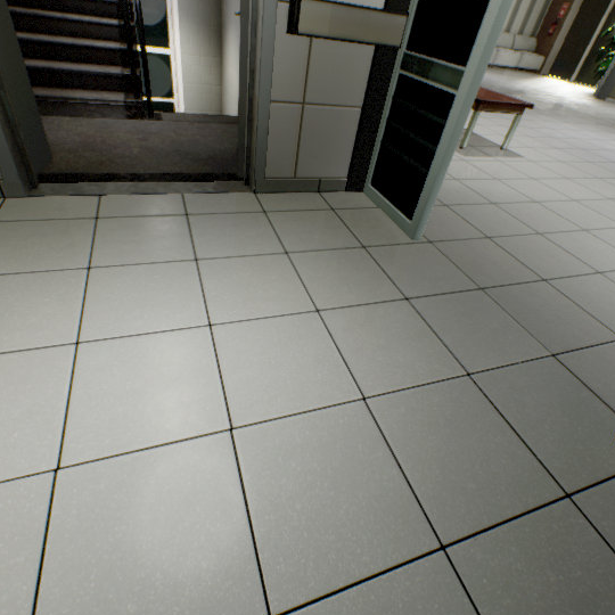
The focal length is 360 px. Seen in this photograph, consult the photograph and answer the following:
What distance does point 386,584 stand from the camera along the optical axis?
0.97 metres

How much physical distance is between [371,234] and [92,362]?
1.75 m

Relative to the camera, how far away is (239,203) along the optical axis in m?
2.46

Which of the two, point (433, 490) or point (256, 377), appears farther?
point (256, 377)

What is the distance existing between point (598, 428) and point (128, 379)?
70.3 inches

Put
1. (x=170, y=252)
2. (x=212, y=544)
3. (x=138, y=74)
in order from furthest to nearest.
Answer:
(x=138, y=74) > (x=170, y=252) > (x=212, y=544)

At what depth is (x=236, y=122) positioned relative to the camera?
3875 millimetres

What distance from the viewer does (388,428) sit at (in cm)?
132

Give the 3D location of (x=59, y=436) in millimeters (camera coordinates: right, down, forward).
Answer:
(-764, 395, 1120)

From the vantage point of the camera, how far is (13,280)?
5.21 ft

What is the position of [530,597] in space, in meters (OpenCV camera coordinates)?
(0.58, 0.76, 1.00)

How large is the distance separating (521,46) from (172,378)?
18.7 meters

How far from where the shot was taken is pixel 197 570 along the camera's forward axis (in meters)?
0.93

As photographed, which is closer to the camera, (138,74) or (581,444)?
(581,444)

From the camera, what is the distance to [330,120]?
245 cm

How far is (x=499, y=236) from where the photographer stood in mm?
2631

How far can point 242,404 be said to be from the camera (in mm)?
1298

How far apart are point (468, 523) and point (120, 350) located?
132 cm

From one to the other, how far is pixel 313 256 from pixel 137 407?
4.00ft

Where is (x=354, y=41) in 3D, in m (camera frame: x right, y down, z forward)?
(0.28, -1.60, 2.13)

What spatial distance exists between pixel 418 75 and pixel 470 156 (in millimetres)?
2290

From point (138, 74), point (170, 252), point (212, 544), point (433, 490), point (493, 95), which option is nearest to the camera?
point (212, 544)

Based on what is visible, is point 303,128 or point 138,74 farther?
point 138,74
